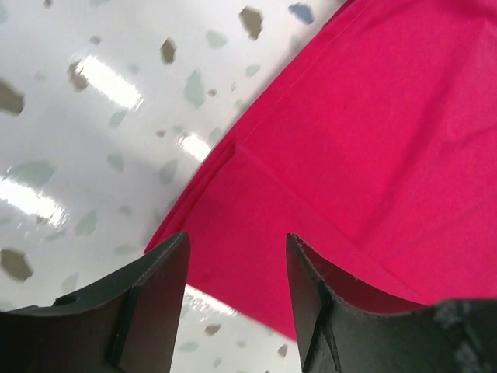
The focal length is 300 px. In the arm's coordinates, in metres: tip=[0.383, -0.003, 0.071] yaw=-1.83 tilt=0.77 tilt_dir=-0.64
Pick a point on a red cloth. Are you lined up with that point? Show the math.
Red cloth: at (365, 153)
Where the gripper would land if lowered straight down: (210, 213)
Gap right in the image ≈ 0.126 m
Gap up in the image ≈ 0.041 m
Image right, in the arm's axes = (cos(yaw), sin(yaw)) = (cos(-1.83), sin(-1.83)) = (-0.256, -0.967)
Image up, in the arm's axes = (-sin(yaw), cos(yaw)) = (0.967, -0.256)
Move = gap right * image right + gap up * image up = 0.126 * (-0.256, -0.967) + 0.041 * (0.967, -0.256) = (0.007, -0.132) m
Goal = tip + move = (0.383, -0.003) + (0.007, -0.132) = (0.390, -0.135) m
Length of the move = sqrt(0.007^2 + (-0.132)^2) = 0.132 m
Lined up (within 0.02 m)? 0.132 >= 0.02, so no
